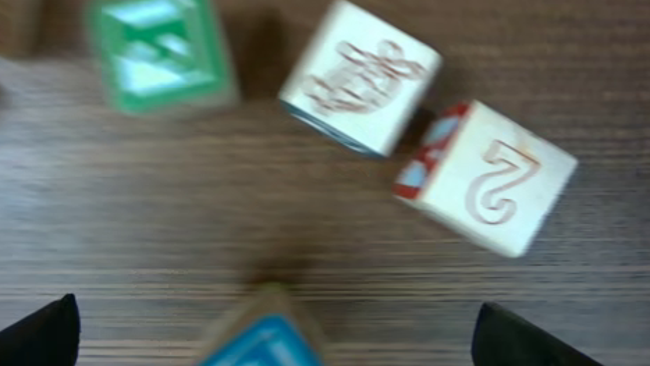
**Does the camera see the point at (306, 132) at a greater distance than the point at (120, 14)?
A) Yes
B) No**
A)

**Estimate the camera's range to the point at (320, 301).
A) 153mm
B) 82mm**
A)

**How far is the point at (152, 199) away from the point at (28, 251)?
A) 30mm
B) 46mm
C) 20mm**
B)

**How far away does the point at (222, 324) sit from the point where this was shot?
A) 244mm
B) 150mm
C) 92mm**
B)

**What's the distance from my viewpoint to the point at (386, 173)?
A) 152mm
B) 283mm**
A)

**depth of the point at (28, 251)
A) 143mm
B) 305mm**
A)

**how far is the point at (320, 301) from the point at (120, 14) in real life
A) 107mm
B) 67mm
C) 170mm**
A)

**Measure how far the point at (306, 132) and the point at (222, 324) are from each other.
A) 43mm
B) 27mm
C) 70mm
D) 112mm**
C)

